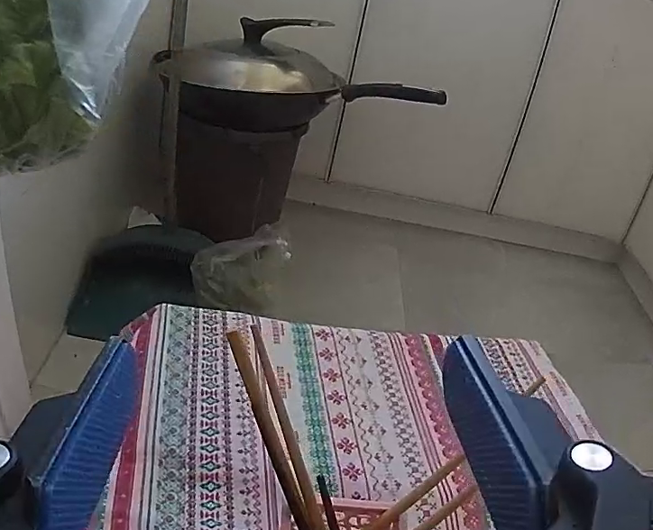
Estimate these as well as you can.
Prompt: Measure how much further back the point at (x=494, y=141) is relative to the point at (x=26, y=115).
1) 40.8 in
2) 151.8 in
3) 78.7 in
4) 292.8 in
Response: 1

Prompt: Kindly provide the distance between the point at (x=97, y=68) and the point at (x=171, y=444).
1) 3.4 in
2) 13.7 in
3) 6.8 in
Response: 2

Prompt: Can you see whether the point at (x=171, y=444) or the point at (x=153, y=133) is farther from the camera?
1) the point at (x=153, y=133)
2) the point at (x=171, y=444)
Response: 1

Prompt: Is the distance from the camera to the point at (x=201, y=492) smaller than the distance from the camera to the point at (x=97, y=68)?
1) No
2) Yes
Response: 1

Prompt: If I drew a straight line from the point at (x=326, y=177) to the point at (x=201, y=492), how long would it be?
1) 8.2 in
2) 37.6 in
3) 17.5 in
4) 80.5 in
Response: 2

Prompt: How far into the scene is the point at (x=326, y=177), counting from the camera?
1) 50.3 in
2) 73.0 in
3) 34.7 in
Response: 1

